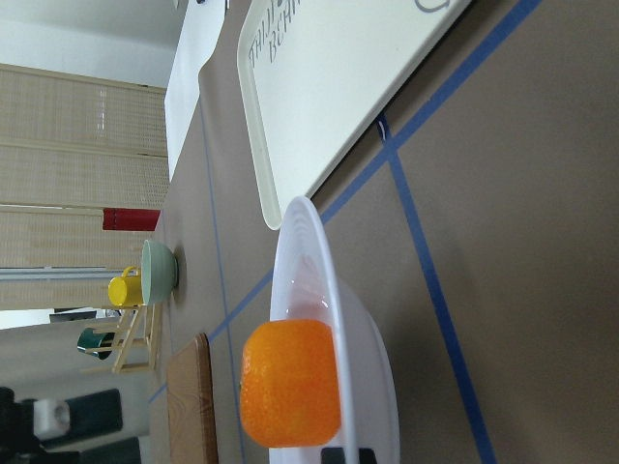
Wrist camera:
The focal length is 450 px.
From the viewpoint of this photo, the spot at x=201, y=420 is 66.0 centimetres away.
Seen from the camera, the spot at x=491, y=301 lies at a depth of 22.1 centimetres.
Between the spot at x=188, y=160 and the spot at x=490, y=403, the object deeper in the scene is the spot at x=188, y=160.
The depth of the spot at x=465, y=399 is 23.3 centimetres.
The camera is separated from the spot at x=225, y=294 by 62.0 centimetres.
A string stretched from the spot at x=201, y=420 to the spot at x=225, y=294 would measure 20.1 centimetres.
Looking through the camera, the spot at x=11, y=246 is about 174.6 centimetres away.
